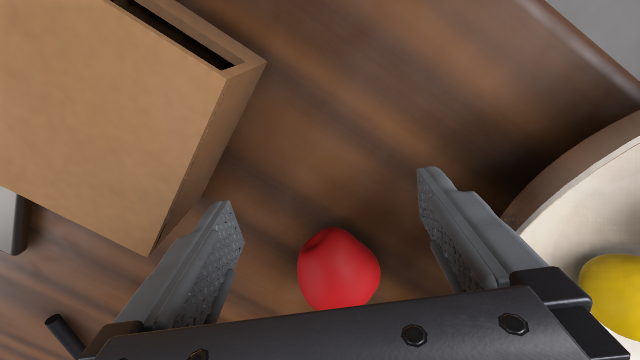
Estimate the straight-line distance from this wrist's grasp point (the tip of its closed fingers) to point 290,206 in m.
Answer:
0.043

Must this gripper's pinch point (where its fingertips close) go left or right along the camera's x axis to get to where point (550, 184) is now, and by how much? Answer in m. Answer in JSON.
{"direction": "right", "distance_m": 0.089}

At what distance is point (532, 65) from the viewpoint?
0.138 m

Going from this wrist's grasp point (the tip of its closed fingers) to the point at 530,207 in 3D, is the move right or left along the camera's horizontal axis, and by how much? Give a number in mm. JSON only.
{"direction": "right", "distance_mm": 82}

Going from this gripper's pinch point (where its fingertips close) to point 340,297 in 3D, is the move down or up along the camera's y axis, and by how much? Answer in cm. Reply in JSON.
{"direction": "down", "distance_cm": 5.0}

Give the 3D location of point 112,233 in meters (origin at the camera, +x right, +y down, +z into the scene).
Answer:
(-0.099, 0.025, 0.140)

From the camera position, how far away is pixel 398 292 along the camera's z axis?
21.5 centimetres

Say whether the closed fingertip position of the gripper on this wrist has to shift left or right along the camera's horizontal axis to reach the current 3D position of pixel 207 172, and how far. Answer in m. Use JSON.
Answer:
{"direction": "left", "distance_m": 0.066}

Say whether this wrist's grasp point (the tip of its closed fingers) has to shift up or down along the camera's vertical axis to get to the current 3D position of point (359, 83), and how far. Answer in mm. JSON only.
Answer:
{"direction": "up", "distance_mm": 64}

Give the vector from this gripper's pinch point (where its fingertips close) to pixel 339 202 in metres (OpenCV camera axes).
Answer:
(0.010, 0.000, 0.031)

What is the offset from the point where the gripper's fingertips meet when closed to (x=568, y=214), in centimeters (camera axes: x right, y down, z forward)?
(13.5, 0.5, 1.0)

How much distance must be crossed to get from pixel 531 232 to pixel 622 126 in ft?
0.240

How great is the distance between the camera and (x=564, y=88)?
0.461ft

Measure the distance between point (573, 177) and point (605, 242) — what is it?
0.104 metres

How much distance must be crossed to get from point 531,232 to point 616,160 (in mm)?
51

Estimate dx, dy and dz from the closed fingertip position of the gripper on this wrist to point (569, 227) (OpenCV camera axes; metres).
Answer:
(0.139, 0.012, 0.014)

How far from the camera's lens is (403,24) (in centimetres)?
13.5

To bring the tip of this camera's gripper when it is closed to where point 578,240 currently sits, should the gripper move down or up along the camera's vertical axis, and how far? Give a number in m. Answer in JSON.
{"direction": "down", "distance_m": 0.021}

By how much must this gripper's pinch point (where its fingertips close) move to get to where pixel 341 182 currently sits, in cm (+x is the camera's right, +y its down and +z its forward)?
(1.0, -1.3, 2.4)

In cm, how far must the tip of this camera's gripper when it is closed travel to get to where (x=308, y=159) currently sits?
3.4
